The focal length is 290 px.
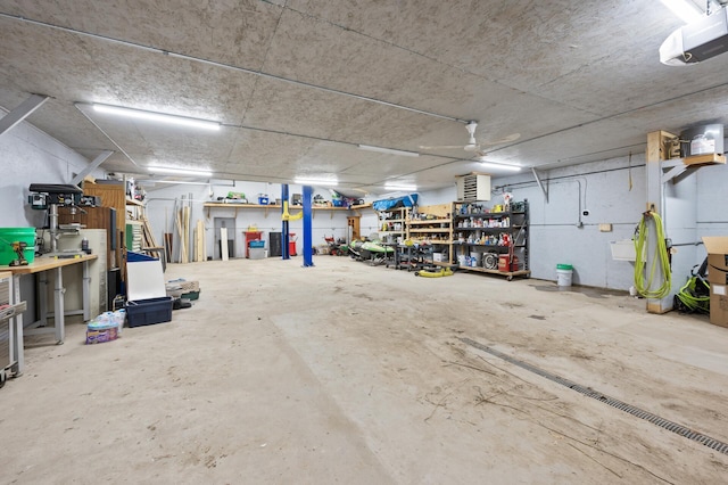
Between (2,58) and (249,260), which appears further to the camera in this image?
(249,260)

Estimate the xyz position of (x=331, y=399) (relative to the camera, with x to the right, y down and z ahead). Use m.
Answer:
(-0.23, 1.09, 2.04)

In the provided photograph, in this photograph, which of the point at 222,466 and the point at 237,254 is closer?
the point at 222,466

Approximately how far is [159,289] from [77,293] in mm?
960

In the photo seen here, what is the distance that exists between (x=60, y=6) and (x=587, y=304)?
6673 millimetres

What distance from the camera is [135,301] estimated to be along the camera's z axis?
380 cm

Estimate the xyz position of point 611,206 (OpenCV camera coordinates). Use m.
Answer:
(4.96, -0.72, 5.86)

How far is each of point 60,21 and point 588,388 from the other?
4577 mm

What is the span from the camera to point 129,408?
1.93 metres

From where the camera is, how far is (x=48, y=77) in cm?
277

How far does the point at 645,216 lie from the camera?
14.2 feet

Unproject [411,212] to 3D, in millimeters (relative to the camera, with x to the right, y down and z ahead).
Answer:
(1536, -981, 9500)

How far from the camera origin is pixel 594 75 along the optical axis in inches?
110

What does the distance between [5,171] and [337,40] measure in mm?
4006

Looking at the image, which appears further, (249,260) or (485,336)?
(249,260)

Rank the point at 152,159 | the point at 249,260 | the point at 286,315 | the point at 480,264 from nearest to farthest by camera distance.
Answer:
the point at 286,315 < the point at 152,159 < the point at 480,264 < the point at 249,260

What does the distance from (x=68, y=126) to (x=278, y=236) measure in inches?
369

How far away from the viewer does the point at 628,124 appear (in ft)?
13.3

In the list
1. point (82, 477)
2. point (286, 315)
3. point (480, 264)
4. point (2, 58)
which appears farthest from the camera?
point (480, 264)

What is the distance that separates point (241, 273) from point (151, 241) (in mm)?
2711

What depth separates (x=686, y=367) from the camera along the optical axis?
250 cm

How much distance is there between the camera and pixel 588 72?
273 cm

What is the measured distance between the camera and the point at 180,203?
1158 cm
